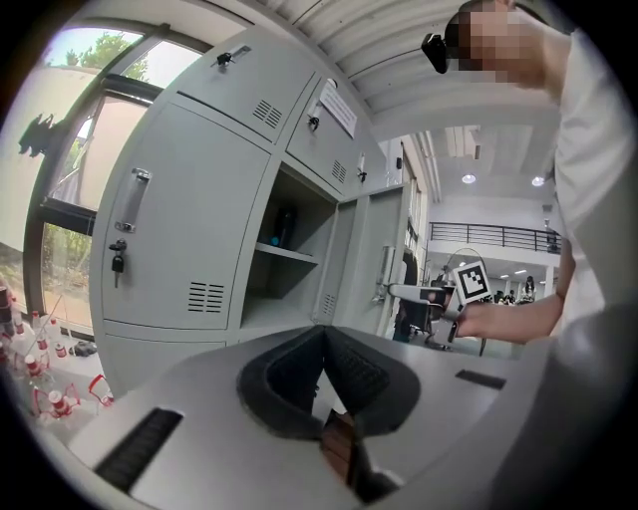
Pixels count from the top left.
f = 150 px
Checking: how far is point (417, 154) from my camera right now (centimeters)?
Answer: approx. 333.0 centimeters
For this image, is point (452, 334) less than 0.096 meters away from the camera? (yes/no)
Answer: no
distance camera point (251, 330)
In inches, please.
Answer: approx. 13.0 inches
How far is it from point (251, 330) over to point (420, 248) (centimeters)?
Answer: approx. 541.3 centimeters
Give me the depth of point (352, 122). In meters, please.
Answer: approx. 0.514 meters
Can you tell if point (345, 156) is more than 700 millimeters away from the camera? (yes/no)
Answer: no
